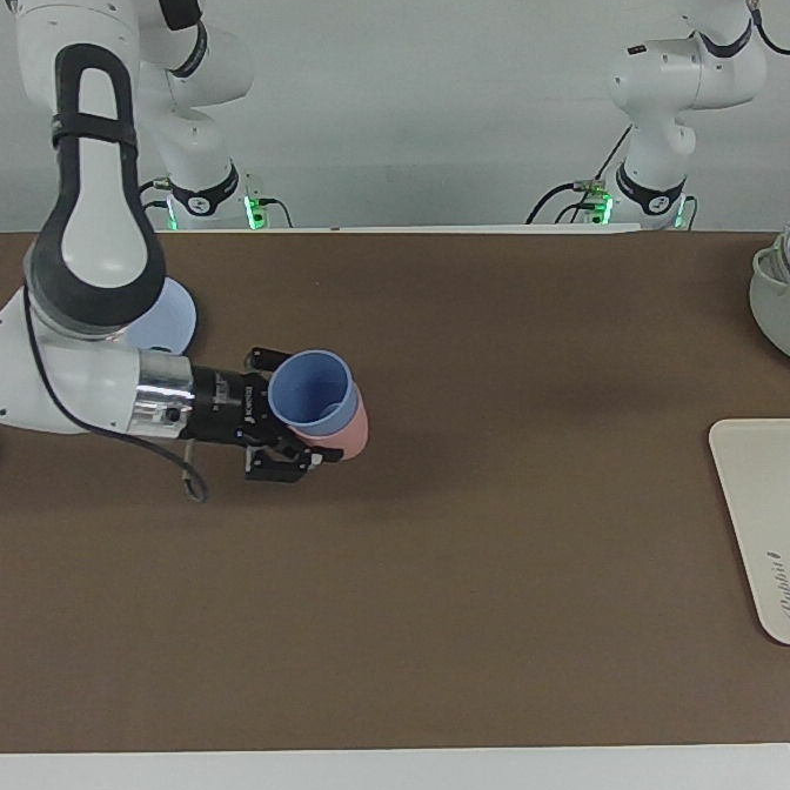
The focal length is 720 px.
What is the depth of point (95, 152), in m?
0.60
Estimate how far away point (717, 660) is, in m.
0.84
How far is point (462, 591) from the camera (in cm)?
88.5
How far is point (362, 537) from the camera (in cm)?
92.2
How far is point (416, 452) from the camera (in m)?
0.99
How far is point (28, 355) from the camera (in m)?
0.60
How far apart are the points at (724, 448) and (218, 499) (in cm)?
69.1
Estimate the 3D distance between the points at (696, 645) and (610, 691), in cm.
12.1
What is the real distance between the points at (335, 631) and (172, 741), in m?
0.20
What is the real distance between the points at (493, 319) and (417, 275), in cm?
14.9
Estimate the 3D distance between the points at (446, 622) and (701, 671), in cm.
30.0
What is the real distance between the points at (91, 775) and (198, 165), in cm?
90.4
